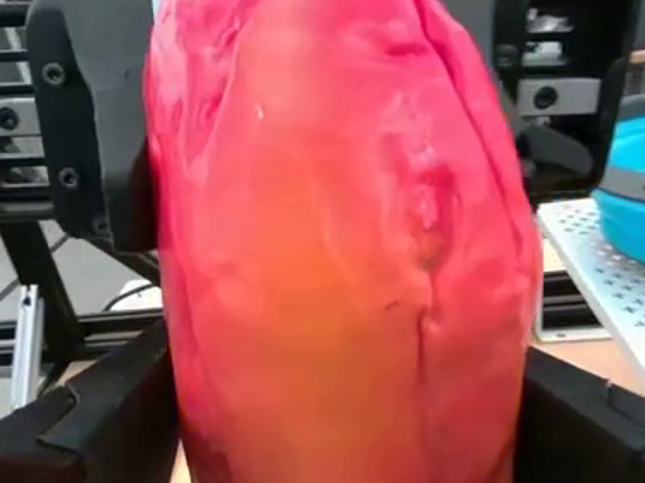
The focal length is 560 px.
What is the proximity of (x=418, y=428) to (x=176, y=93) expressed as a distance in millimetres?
55

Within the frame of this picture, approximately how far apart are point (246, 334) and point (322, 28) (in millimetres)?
39

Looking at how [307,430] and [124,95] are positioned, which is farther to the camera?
[124,95]

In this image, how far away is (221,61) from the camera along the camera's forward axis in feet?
0.238

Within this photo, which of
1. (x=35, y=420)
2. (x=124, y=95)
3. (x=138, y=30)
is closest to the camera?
(x=35, y=420)

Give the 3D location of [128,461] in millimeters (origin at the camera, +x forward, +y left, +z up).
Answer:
(69, 25, -28)

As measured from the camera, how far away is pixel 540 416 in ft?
0.251

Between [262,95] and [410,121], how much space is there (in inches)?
0.73

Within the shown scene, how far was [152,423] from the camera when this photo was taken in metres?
0.078

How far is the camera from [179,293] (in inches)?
2.97

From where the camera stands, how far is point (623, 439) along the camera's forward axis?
6.4cm

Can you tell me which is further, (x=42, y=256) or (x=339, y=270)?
(x=42, y=256)

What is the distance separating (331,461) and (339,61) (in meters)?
0.051

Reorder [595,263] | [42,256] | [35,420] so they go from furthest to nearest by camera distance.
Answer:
[42,256] → [595,263] → [35,420]

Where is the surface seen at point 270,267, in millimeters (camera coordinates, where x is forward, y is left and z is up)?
(69, 7, -3)

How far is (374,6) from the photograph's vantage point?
71 mm

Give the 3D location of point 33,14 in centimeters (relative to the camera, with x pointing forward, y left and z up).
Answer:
(11.8, 6.5, 5.1)

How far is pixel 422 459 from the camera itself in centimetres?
7.3

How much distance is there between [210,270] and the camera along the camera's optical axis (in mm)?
70

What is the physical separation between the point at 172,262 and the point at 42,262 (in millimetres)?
573

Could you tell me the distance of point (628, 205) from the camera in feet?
1.159
